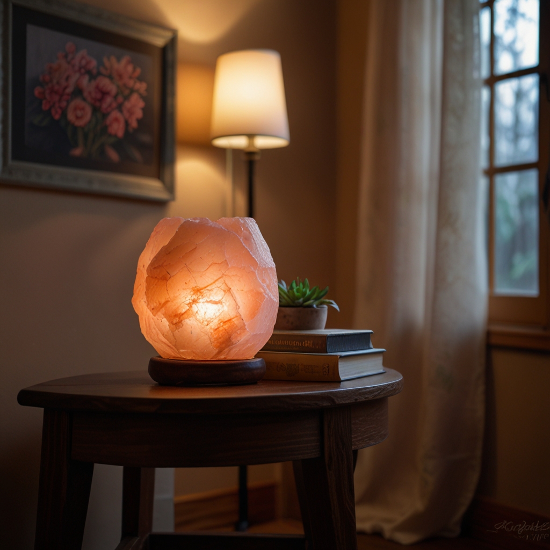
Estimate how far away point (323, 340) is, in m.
1.127
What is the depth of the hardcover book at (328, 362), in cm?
110.2
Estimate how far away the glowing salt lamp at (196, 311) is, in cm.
99.6
